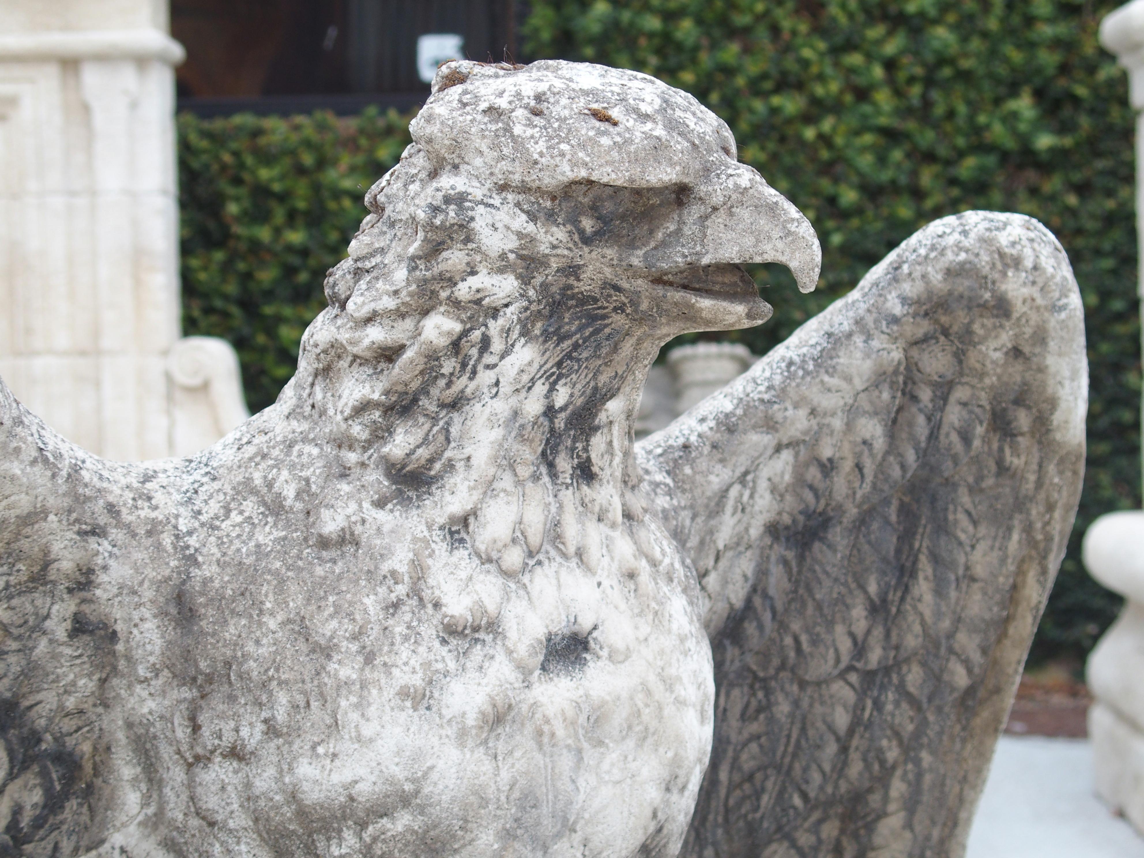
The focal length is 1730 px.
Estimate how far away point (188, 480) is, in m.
1.471
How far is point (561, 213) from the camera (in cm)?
140.0
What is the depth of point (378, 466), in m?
1.434
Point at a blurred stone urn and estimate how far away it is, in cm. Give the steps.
Location: (688, 380)
Endpoints: (636, 419), (741, 344)
Apparent span = √((741 - 636)² + (419 - 344)²) = 129 px
True span ≈ 24.0 cm
Depth = focal length × true span / apparent span = 1730 × 24.0 / 129 = 321.9 cm
